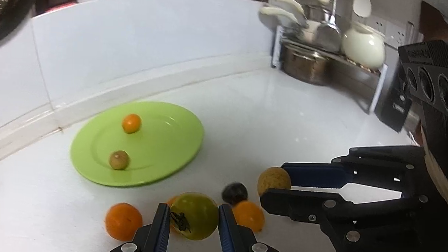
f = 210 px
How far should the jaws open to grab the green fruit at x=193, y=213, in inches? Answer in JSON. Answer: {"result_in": 1.1}
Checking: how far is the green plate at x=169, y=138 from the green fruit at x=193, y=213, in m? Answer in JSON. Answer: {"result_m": 0.228}
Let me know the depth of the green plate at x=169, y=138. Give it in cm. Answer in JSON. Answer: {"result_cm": 32.5}
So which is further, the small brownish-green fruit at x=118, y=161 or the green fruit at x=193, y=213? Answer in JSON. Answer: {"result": "small brownish-green fruit"}
